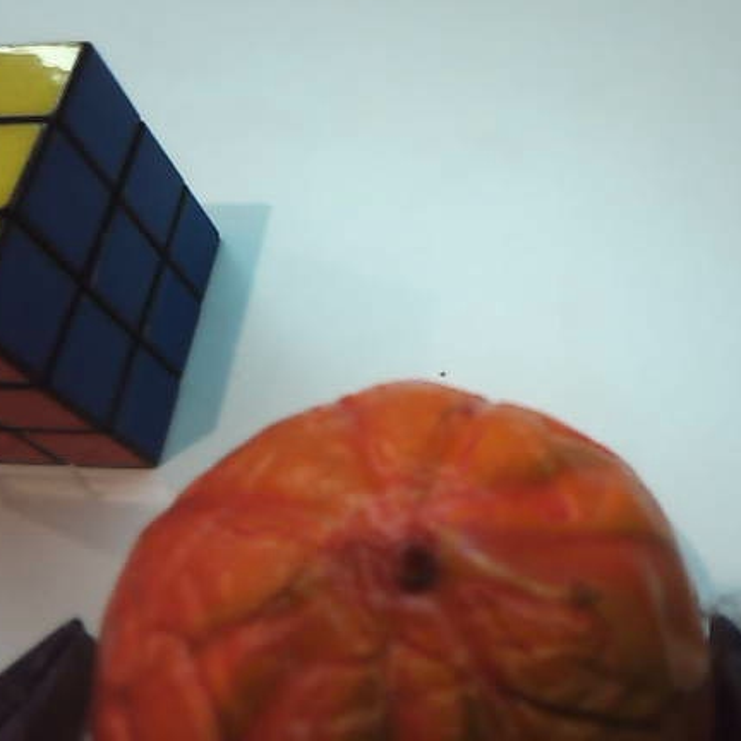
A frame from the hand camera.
How much more must the gripper move forward for its fingers to be level with the cube at pixel x=69, y=244? Report lengths in inches. Format: JSON
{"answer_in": 2.1}

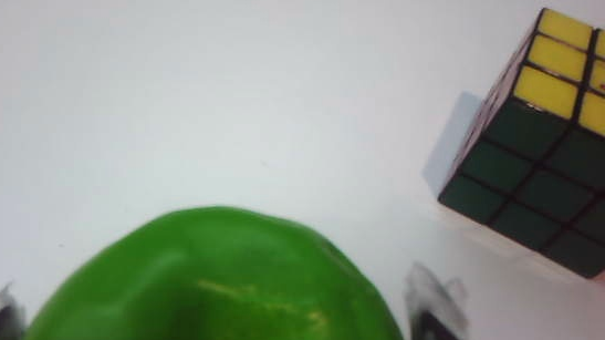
How much more must the gripper move forward for its fingers to be level with the cube at pixel x=528, y=173? Report lengths in inches. Format: JSON
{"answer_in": 2.7}

